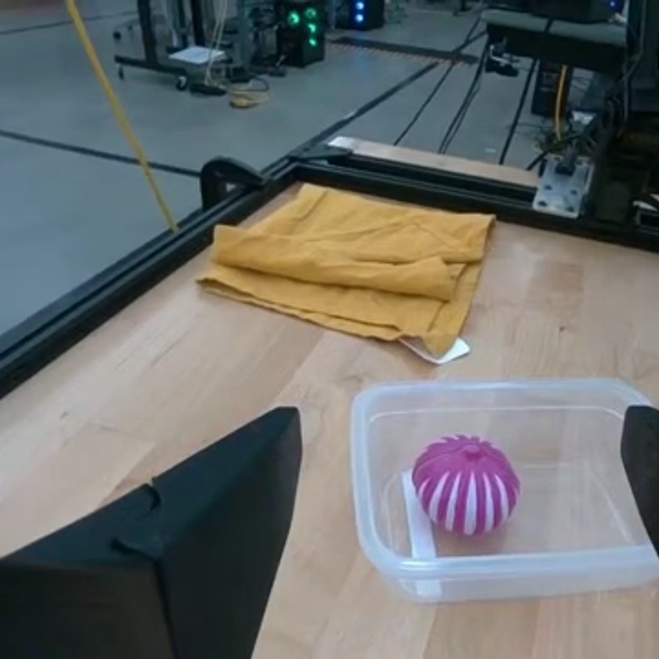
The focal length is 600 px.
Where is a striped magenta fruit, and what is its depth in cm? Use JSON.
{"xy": [465, 486], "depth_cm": 30.4}
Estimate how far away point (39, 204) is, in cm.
253.2
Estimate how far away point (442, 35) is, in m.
5.982
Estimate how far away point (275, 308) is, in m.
0.487
